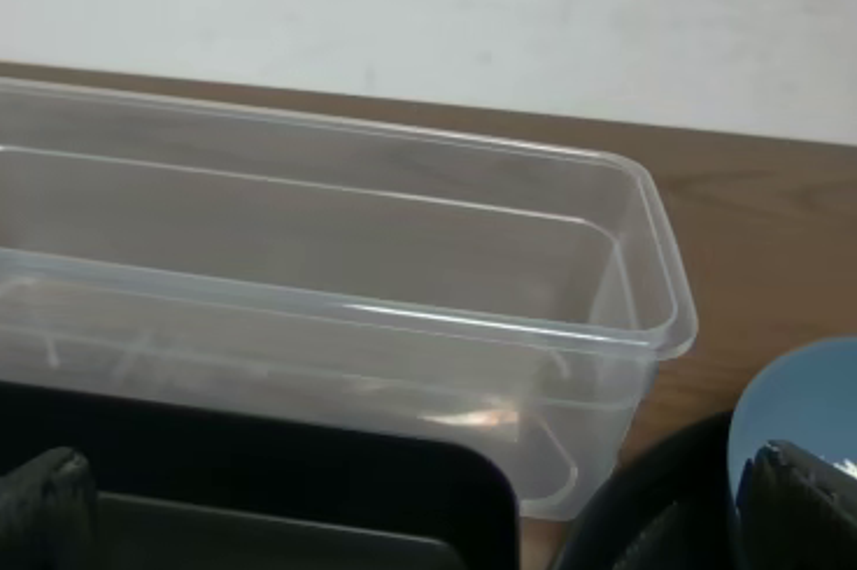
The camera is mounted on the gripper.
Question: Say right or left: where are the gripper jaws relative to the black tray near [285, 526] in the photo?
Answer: Right

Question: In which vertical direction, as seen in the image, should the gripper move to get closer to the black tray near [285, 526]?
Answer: Down

